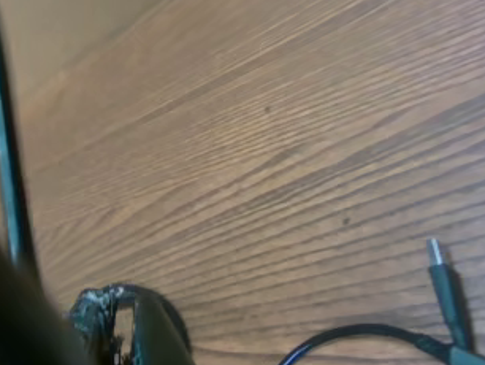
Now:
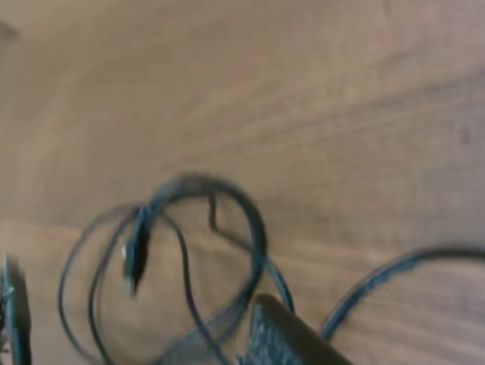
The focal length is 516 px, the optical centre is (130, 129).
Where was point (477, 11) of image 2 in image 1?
[339, 110]
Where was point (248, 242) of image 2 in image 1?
hidden
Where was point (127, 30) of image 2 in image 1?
[44, 144]
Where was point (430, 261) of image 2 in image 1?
[333, 342]
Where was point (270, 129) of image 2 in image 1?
[182, 230]
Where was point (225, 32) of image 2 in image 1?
[134, 140]
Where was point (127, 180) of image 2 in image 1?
[53, 295]
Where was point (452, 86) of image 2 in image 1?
[329, 177]
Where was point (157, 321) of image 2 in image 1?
out of view
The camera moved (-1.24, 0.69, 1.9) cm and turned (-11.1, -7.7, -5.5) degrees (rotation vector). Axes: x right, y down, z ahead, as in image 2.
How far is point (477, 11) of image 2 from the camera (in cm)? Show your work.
In image 1: (339, 110)
Lens distortion: too large to triangulate
Depth by eye ≈ 28.3 cm
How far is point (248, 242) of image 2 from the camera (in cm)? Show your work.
In image 1: hidden, so can't triangulate
Depth by eye ≈ 33.5 cm
